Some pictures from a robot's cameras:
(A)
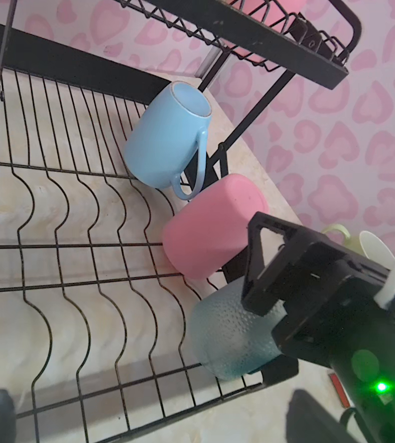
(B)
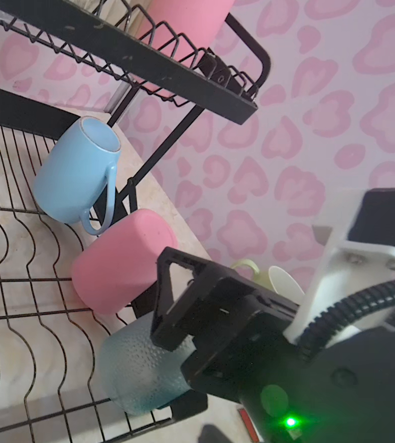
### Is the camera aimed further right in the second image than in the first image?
yes

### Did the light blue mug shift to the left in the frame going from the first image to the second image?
yes

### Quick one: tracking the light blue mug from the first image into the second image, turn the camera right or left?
left

